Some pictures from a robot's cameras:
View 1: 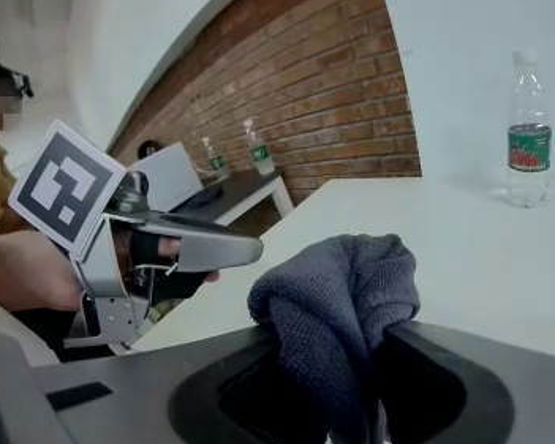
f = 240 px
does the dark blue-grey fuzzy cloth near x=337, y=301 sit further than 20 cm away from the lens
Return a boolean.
false
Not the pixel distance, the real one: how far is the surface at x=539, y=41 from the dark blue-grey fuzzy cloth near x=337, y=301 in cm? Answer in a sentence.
The dark blue-grey fuzzy cloth near x=337, y=301 lies at a distance from the surface at x=539, y=41 of about 46 cm.
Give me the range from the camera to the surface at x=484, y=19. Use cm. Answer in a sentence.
The surface at x=484, y=19 lies at roughly 20 cm from the camera.
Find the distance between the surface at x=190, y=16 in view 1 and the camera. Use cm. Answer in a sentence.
The camera's distance to the surface at x=190, y=16 in view 1 comes out to 70 cm.
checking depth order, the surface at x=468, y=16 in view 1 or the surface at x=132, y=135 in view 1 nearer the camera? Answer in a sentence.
Depth-wise, of the surface at x=468, y=16 in view 1 and the surface at x=132, y=135 in view 1, the nearer is the surface at x=468, y=16 in view 1.
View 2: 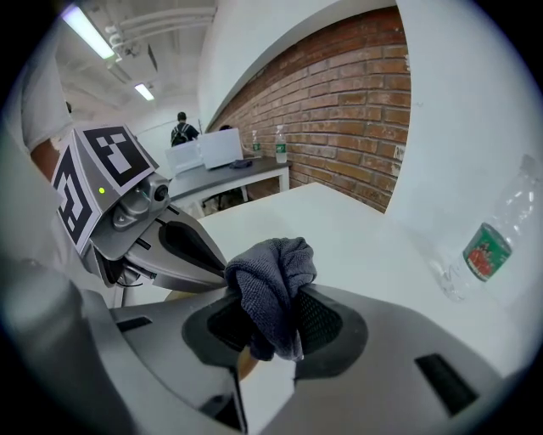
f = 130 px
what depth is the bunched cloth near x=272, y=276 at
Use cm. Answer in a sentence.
From the viewpoint of this photo, the bunched cloth near x=272, y=276 is 9 cm away.
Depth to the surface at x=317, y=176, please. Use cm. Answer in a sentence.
The camera is separated from the surface at x=317, y=176 by 64 cm.
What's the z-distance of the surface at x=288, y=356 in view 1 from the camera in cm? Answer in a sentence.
The picture puts the surface at x=288, y=356 in view 1 at a depth of 8 cm.
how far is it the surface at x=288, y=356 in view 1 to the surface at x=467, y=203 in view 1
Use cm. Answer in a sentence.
Measured point to point, the surface at x=288, y=356 in view 1 and the surface at x=467, y=203 in view 1 are 38 cm apart.
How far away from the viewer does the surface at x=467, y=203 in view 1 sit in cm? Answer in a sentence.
In camera coordinates, the surface at x=467, y=203 in view 1 has a depth of 30 cm.
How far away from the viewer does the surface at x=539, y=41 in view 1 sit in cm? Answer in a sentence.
The surface at x=539, y=41 in view 1 has a depth from the camera of 15 cm.
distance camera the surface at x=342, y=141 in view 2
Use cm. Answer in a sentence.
The depth of the surface at x=342, y=141 in view 2 is 45 cm.
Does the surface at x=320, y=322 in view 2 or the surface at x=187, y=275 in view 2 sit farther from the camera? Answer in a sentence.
Comparing the surface at x=320, y=322 in view 2 with the surface at x=187, y=275 in view 2, the object at greater depth is the surface at x=187, y=275 in view 2.
